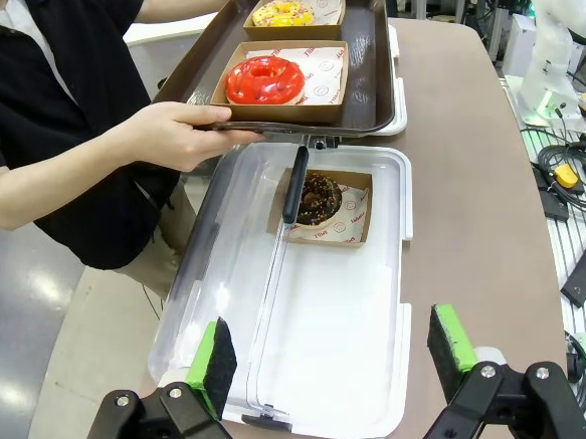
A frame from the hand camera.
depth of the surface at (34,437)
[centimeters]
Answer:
114.7 cm
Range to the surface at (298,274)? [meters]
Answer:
0.514 m
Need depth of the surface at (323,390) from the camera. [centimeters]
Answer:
41.6 cm
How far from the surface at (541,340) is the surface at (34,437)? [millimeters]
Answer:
1899 mm
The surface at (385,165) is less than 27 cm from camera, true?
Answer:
No
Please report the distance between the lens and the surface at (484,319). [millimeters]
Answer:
442 mm
